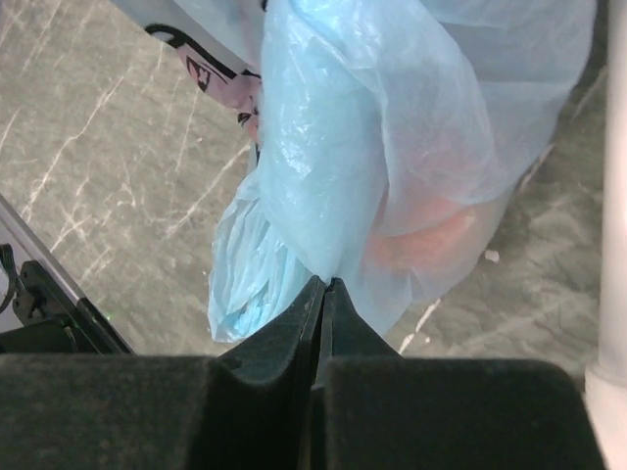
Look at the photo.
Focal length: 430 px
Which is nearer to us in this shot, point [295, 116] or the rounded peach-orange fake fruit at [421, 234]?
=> Point [295, 116]
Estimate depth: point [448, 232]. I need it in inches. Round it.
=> Approx. 7 inches
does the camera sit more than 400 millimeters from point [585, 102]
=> No
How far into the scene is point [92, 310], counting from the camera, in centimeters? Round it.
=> Approx. 42 centimeters
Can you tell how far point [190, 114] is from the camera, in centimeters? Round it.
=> Approx. 32 centimeters
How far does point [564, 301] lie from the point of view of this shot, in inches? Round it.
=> Approx. 8 inches
